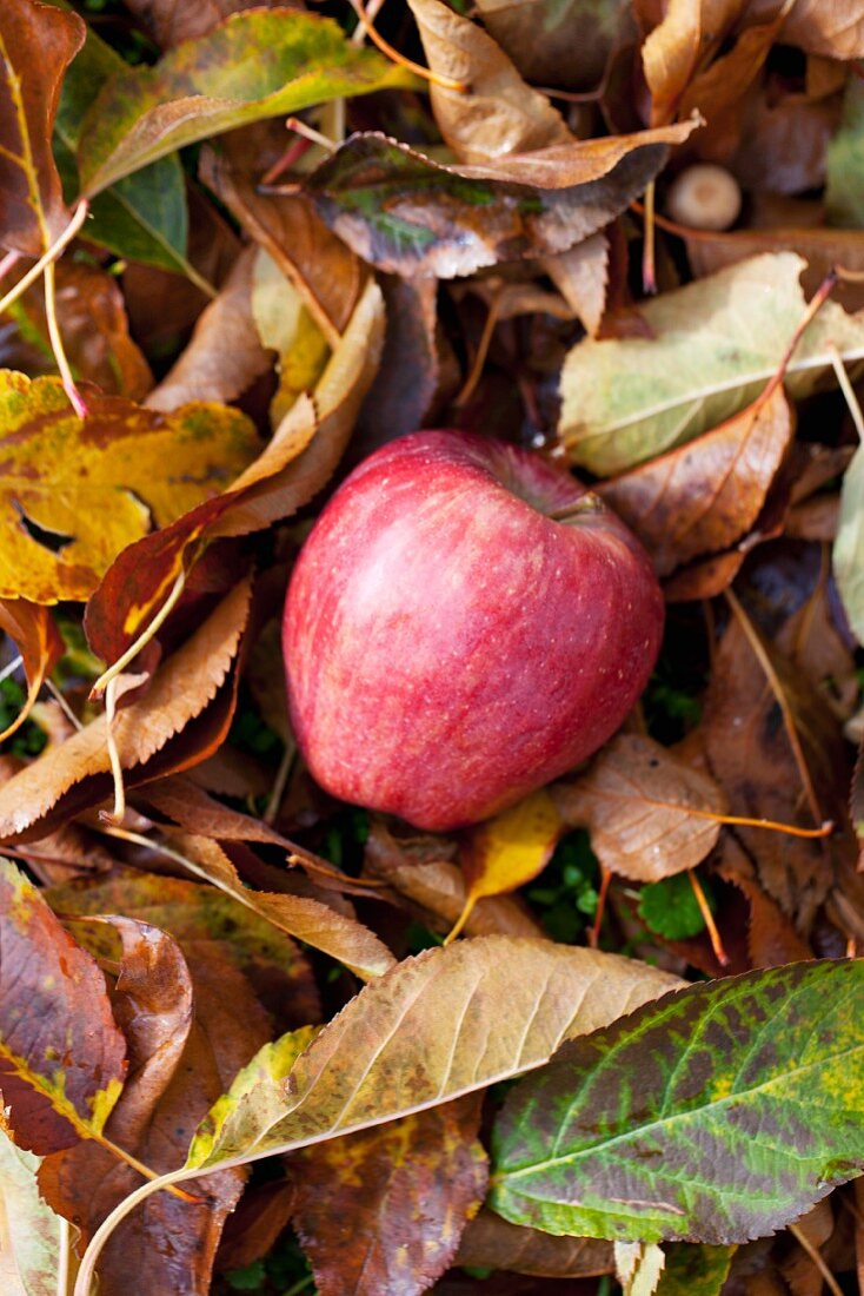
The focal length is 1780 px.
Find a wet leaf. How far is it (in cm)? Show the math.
Location: (429, 1033)
Opposite edges: (192, 1145), (658, 971)
Apparent size = sqrt((658 - 192)**2 + (1145 - 971)**2) = 497 px
Real size ~ 9.2 cm
Depth = focal length * real size / apparent size = 1780 * 9.2 / 497 = 32.9 cm
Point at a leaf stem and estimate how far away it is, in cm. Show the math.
Location: (60, 345)
Opposite edges: (46, 266), (79, 417)
Apparent size = sqrt((79 - 46)**2 + (417 - 266)**2) = 155 px
Real size ~ 2.9 cm
Depth = focal length * real size / apparent size = 1780 * 2.9 / 155 = 33.3 cm
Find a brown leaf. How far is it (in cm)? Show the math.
Location: (250, 493)
Opposite edges: (92, 646), (383, 303)
Apparent size = sqrt((383 - 92)**2 + (646 - 303)**2) = 450 px
Real size ~ 8.8 cm
Depth = focal length * real size / apparent size = 1780 * 8.8 / 450 = 34.8 cm
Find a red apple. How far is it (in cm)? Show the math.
Location: (463, 630)
Opposite edges: (350, 798), (567, 475)
Apparent size = sqrt((567 - 350)**2 + (798 - 475)**2) = 389 px
Real size ~ 7.2 cm
Depth = focal length * real size / apparent size = 1780 * 7.2 / 389 = 32.9 cm
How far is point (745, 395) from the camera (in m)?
0.359
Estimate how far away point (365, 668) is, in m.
0.330
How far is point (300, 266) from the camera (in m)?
0.361
